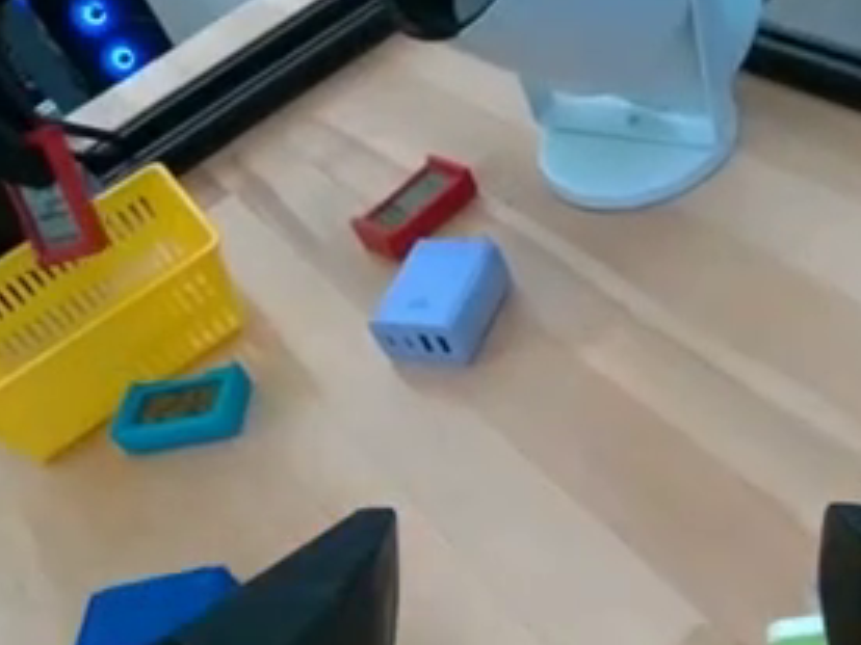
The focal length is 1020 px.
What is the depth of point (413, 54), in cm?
67.6
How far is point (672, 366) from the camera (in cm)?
41.9
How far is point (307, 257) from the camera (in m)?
0.56
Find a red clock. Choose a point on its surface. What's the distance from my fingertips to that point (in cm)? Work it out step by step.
Where the fingertips would meet: at (625, 555), depth ≈ 10.9 cm
Red clock: at (438, 188), depth ≈ 53.8 cm
Ahead = object depth - fingertip depth = 53.8 - 10.9 = 42.9 cm
Right of the fingertips ≈ -5.8 cm
Down from the fingertips ≈ -12.2 cm
Distance = √(ahead² + right² + down²) = √(42.9² + (-5.8)² + (-12.2)²) = 45.0 cm
